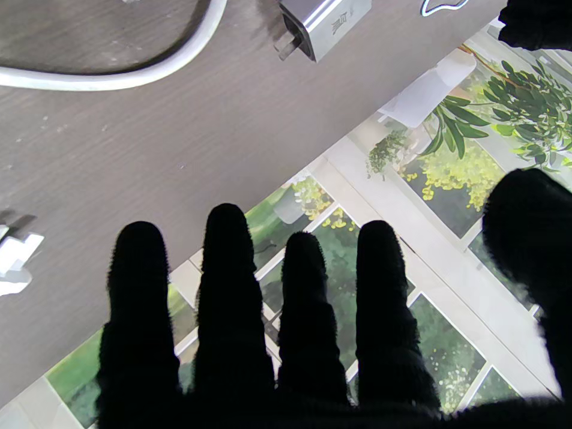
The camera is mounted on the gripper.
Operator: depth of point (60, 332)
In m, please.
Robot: 0.360 m
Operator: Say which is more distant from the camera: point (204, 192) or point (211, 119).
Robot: Point (204, 192)
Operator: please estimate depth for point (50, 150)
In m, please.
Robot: 0.162 m
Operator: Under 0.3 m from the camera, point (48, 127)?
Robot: Yes
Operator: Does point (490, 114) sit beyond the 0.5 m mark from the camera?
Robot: Yes
